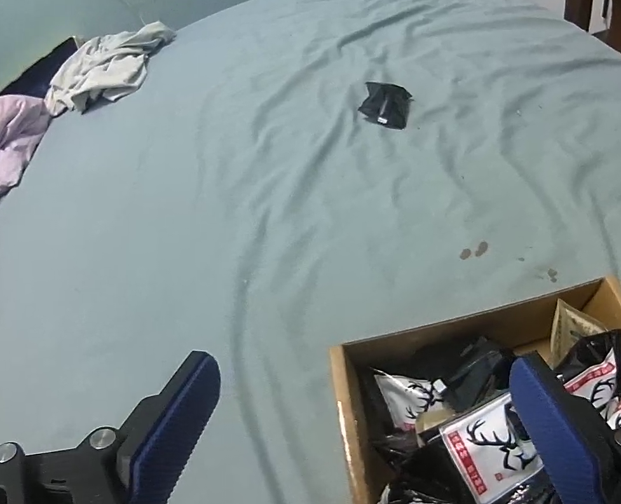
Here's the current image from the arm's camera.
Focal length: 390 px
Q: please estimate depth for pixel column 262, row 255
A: Roughly 340 mm from the viewpoint.
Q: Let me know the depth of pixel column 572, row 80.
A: Depth: 388 mm.
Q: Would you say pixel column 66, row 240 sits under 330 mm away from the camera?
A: no
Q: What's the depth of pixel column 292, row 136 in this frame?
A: The camera is 430 mm from pixel column 292, row 136.
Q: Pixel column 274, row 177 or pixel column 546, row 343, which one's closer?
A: The nearer one is pixel column 546, row 343.
